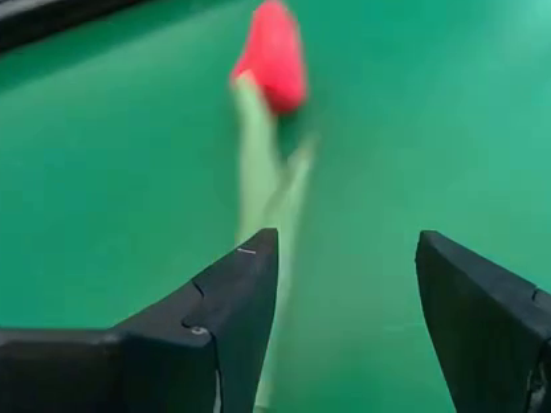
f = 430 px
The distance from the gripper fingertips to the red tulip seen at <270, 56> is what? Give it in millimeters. about 89 mm
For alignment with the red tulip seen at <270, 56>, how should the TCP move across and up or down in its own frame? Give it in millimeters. left: 22 mm, up: 43 mm
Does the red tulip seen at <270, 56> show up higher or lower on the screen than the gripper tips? higher
